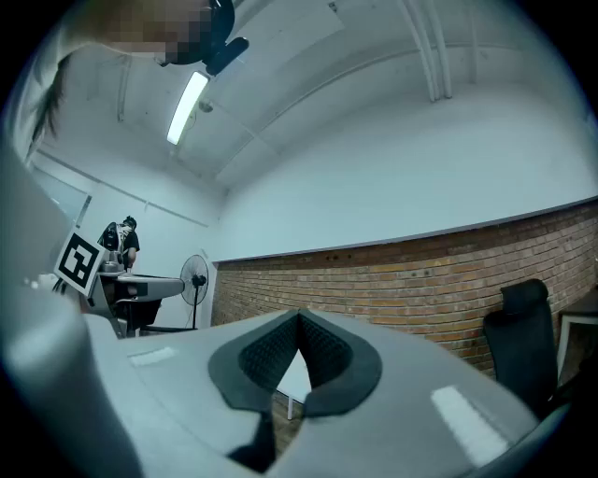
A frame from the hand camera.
Query: What is the depth value of the surface at column 222, row 294?
Result: 7.1 feet
Query: Which is at less depth: the surface at column 180, row 267 or the surface at column 228, row 195?
Result: the surface at column 180, row 267
Query: Work out how far the surface at column 320, row 237 is from the camera's viewpoint.
Result: 3.9 feet
Query: What distance is the surface at column 238, row 238 from the camera at?
Result: 6.8 feet
Query: 3 feet — is the surface at column 357, row 126 closer than that to the camera?
Result: nope
Query: What's the distance to the surface at column 320, row 324 from the camera position?
Result: 0.3 feet
Query: How far is the surface at column 238, row 238 located from the surface at column 320, row 237?
Result: 4.7 feet
